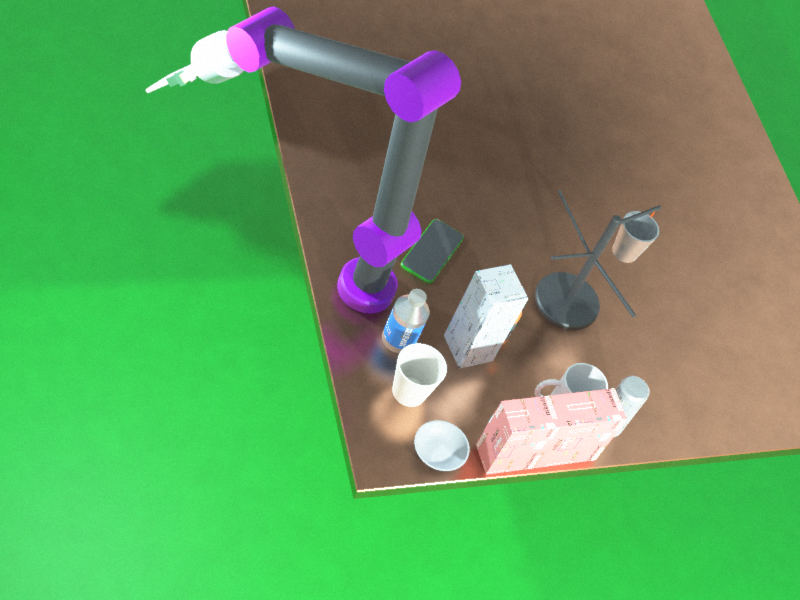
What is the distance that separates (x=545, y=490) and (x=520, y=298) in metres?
1.16

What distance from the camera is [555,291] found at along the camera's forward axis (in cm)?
255.4

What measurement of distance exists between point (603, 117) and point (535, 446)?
2.988ft

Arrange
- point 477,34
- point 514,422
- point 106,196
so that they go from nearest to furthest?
point 514,422, point 477,34, point 106,196

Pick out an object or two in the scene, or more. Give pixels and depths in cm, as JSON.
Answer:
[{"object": "bowl", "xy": [442, 445], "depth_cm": 231.2}]

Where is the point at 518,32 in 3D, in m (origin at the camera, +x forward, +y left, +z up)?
(2.965, -0.260, 0.587)

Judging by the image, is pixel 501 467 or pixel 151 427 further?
pixel 151 427

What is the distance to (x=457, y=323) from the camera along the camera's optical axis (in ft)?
7.83

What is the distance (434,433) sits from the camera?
2.32 m

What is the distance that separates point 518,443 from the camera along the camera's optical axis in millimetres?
2228

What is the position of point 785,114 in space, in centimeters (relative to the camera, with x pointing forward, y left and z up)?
(435.0, -124.1, 59.7)

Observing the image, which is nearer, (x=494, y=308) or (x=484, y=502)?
(x=494, y=308)

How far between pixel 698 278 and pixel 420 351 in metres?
0.67

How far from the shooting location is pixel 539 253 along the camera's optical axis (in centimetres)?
261.7

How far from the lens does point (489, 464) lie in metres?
2.29

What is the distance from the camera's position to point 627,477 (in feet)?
11.18

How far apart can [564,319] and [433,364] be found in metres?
0.32

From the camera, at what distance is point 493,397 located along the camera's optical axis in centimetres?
239.9
